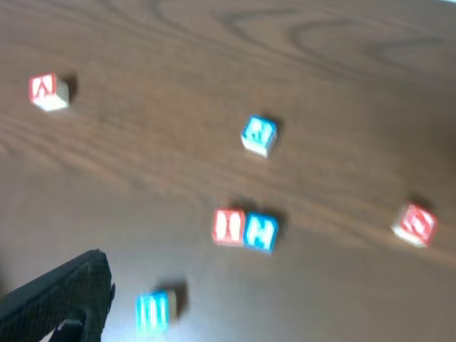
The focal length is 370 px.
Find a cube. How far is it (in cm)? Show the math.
Pixel: (46, 86)
Endpoints: (45, 75), (52, 111)
Span in pixels = sqrt((52 - 45)**2 + (111 - 75)**2) = 37 px
Physical span ~ 4.3 cm
Distance from the camera = focal length * physical span / span in pixels = 370 * 4.3 / 37 = 43.0 cm
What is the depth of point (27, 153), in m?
0.437
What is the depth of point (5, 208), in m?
0.415
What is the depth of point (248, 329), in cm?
37.0
